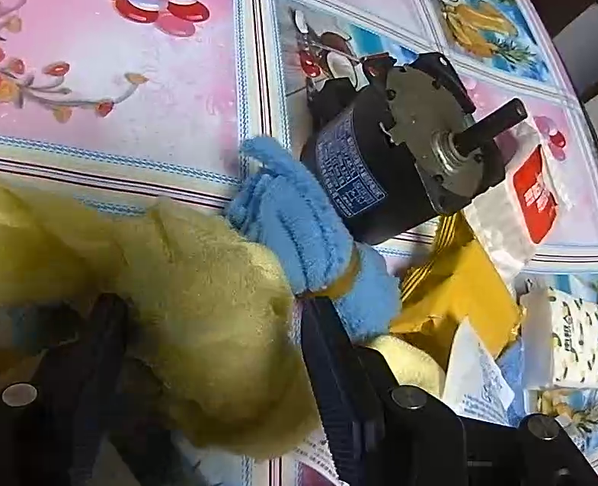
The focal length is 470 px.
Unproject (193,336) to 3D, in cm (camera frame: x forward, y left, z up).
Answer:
(11.3, 2.6, -2.3)

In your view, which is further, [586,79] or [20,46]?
[586,79]

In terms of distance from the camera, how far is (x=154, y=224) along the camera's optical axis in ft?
0.40

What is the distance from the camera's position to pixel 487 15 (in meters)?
0.37

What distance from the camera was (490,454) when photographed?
75 millimetres

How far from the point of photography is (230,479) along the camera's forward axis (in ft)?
0.46

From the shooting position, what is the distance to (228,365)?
115 millimetres

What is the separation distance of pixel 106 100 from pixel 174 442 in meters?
0.12

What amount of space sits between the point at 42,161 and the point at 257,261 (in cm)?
8.3

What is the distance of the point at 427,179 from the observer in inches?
6.04

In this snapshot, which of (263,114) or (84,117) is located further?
(263,114)

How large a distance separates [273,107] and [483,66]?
0.22 metres

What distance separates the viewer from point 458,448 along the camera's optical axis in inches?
2.77

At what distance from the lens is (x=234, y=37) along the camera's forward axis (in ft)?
0.68

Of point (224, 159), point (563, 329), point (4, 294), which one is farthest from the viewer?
point (563, 329)

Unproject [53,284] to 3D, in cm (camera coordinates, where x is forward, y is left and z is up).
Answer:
(11.6, 6.6, -1.3)

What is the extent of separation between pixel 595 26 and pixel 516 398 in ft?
5.36

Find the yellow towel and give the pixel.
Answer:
[190,301]
